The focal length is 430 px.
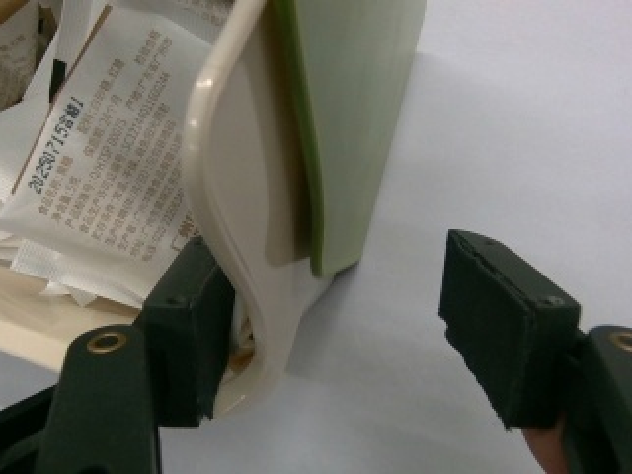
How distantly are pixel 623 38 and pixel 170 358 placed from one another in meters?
0.23

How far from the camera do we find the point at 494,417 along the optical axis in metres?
0.12

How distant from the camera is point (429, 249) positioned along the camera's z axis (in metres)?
0.15

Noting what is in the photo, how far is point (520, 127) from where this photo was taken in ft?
0.58

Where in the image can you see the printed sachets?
[109, 168]

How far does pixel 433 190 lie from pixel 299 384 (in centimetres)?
8.7

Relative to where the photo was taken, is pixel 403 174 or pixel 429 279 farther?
pixel 403 174

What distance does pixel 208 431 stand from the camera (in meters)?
0.13

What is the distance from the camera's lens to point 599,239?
14.7cm

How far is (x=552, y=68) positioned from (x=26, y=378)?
0.795 feet

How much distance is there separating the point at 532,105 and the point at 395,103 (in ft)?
0.20

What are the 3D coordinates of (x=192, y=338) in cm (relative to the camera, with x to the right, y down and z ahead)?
(-1.9, 1.6, 6.6)

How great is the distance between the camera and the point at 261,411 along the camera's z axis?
0.13 m

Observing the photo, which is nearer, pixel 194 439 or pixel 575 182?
pixel 194 439

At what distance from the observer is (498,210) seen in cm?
15.7

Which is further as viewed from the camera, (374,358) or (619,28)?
(619,28)

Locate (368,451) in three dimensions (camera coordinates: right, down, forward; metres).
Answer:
(0.015, 0.061, 0.122)

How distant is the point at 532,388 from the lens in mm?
71
